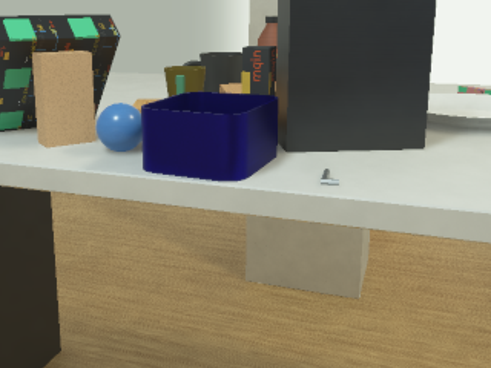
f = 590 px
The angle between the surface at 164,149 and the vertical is 0°.
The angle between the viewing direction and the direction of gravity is 73°.
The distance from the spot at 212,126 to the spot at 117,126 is 14.8 cm.
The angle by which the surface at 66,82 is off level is 90°.
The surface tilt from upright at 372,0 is 0°.
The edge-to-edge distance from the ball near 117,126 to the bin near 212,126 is 3.1 cm.
